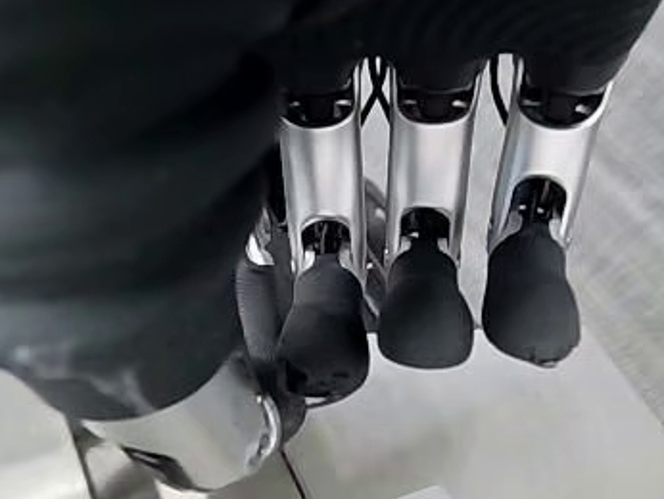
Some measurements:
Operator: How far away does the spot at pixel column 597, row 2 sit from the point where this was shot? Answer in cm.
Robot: The spot at pixel column 597, row 2 sits about 7.9 cm away.
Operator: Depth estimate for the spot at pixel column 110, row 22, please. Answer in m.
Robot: It's 0.051 m away.
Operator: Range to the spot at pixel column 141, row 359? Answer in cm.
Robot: The camera is 8.1 cm from the spot at pixel column 141, row 359.
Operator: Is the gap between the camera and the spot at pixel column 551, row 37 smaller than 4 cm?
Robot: nope
